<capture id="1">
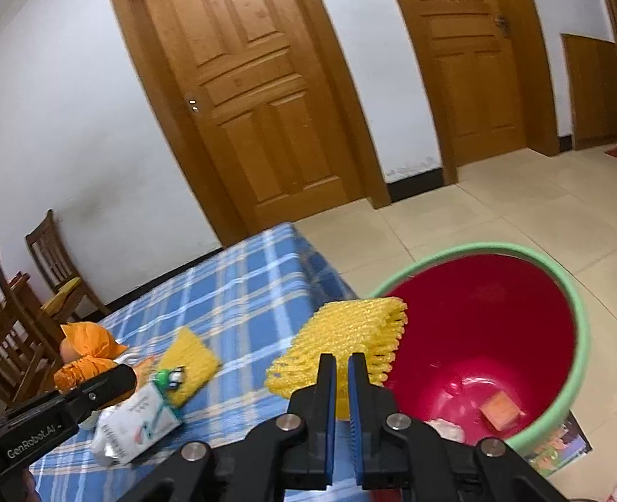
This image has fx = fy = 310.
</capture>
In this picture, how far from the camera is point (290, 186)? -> 72.3 inches
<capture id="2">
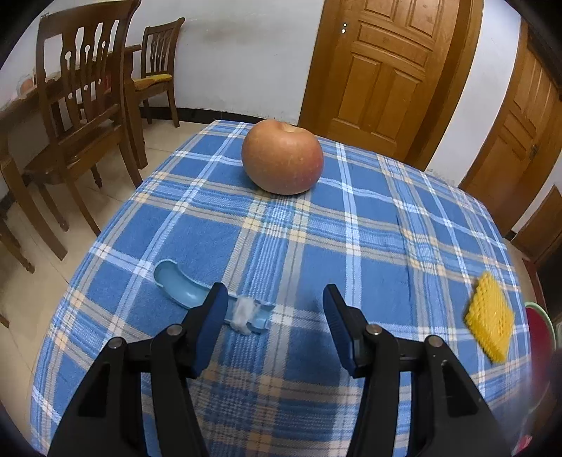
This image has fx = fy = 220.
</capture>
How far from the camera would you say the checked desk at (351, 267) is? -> 6.3 inches
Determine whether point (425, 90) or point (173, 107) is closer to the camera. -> point (425, 90)
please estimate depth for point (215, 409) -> 3.3 inches
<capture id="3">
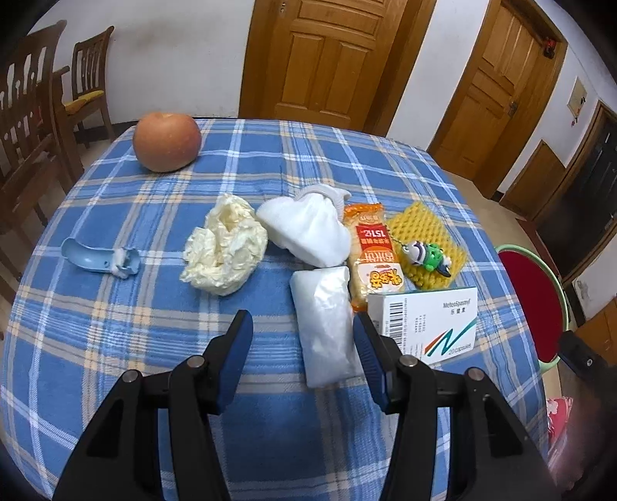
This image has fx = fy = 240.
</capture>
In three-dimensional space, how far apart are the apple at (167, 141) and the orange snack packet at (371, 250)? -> 8.1 inches
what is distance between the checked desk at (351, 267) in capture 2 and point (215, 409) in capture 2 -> 5.4 inches
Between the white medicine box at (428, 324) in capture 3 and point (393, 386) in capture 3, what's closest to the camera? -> point (393, 386) in capture 3
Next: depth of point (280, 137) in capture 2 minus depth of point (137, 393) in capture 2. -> 4.4 inches
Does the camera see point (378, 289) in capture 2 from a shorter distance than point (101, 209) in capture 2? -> yep
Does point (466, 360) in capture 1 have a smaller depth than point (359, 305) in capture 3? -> nope
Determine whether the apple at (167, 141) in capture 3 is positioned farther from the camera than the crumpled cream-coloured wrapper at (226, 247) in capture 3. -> yep
